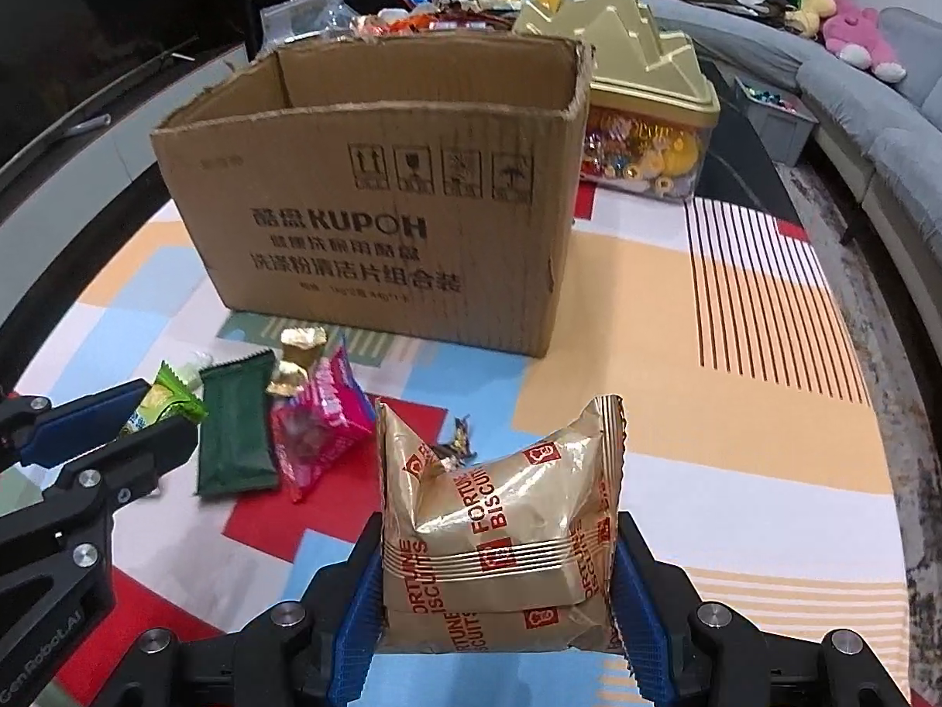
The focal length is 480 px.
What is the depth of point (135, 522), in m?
0.212
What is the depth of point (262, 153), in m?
0.189
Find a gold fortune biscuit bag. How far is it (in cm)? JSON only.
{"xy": [494, 554], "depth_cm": 8.8}
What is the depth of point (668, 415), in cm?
25.9
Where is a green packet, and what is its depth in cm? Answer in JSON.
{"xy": [236, 449], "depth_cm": 23.3}
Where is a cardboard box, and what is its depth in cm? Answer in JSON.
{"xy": [391, 183], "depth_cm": 19.5}
